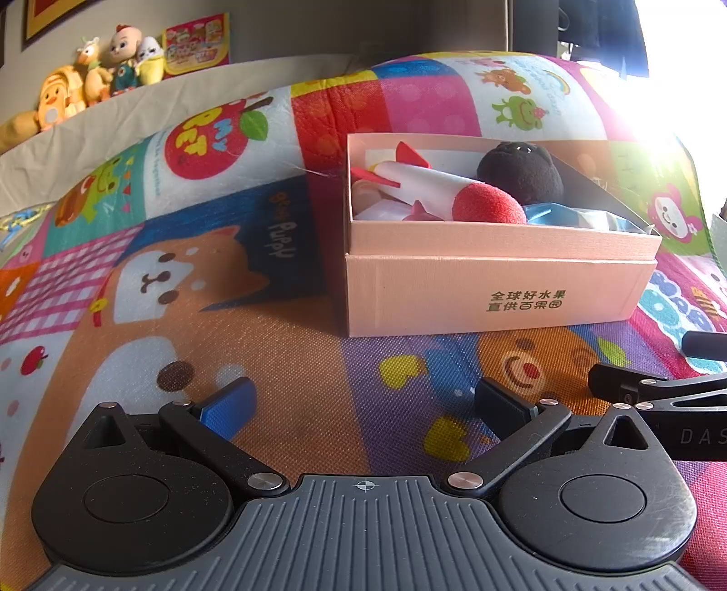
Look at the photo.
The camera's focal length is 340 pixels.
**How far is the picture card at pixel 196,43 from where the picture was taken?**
79.7cm

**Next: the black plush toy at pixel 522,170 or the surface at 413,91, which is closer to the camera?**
The black plush toy at pixel 522,170

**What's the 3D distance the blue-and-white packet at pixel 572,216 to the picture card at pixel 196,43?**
124.1cm

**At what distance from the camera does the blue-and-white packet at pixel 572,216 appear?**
16.2cm

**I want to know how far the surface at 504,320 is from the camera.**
17.9cm

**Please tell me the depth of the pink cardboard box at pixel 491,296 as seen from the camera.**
16.8cm

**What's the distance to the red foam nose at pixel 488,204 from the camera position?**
15.3cm

